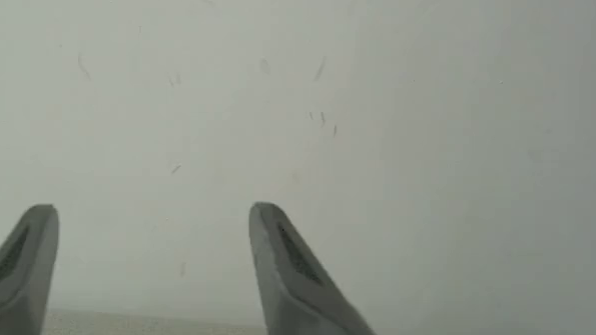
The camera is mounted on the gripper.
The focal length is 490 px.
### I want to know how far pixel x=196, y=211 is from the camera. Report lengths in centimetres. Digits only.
58.0

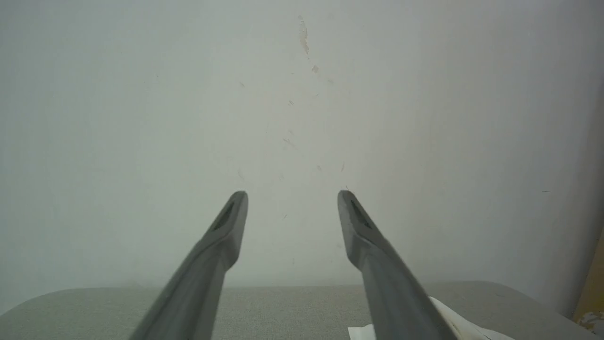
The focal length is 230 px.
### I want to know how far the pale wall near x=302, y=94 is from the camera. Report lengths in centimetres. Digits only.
55.3

